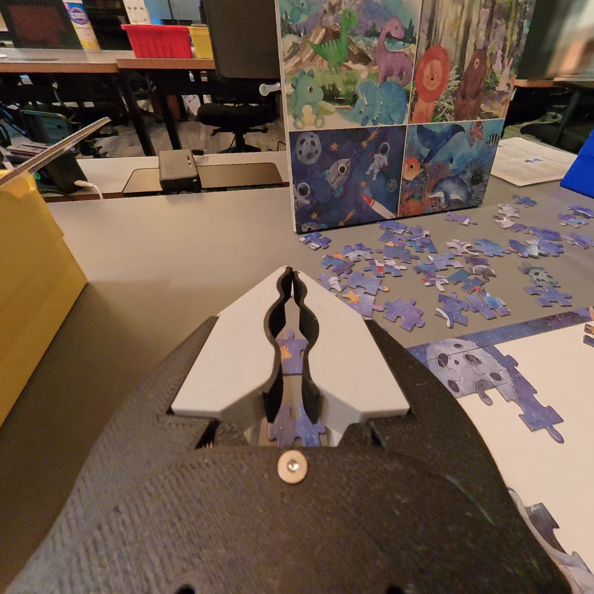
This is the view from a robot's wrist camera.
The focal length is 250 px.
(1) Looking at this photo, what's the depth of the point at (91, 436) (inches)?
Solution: 6.3 inches.
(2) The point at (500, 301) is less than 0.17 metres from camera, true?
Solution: No.
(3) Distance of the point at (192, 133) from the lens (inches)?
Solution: 115.4 inches.
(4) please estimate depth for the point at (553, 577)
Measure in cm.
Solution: 4.1 centimetres.
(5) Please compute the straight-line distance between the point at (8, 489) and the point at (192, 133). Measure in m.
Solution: 3.614 metres.
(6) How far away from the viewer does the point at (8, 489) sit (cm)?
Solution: 14.0 centimetres.
